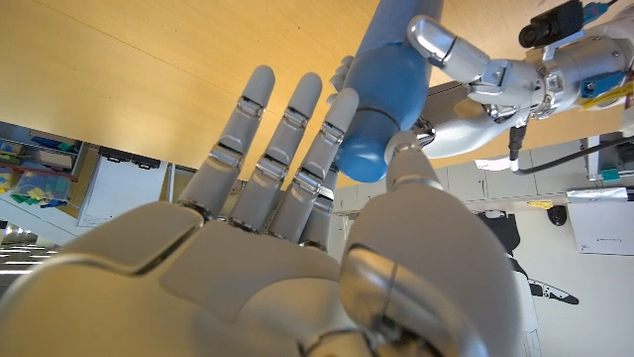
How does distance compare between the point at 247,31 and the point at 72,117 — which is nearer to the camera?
the point at 247,31

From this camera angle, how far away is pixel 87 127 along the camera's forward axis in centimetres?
99.5

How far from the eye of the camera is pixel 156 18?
17.92 inches

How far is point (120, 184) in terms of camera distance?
202.06 inches

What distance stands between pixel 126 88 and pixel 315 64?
614 mm

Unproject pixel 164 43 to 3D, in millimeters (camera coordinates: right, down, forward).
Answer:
(-346, -304, 513)

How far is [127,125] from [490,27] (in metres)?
1.298

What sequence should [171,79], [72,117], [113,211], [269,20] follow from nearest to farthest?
[269,20], [171,79], [72,117], [113,211]

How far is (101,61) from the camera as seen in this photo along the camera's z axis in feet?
1.904

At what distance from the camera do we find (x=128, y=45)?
52.2 cm

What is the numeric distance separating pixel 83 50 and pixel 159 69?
0.521 ft

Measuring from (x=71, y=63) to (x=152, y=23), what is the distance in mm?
335

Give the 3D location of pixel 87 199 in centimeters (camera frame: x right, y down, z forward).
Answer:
(-504.8, 32.9, 491.9)

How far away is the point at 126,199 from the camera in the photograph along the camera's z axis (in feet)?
17.167

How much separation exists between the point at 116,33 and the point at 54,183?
586.5cm

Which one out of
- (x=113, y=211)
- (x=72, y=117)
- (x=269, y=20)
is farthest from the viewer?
(x=113, y=211)

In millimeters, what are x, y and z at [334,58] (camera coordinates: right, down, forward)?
(54, -295, 557)

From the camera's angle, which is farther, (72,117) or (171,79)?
(72,117)

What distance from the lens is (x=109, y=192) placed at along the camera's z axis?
507.7 cm

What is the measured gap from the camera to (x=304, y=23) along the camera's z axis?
0.469m

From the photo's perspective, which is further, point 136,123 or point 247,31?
point 136,123

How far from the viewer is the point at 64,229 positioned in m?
5.130

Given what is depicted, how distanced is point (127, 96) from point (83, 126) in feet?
1.542
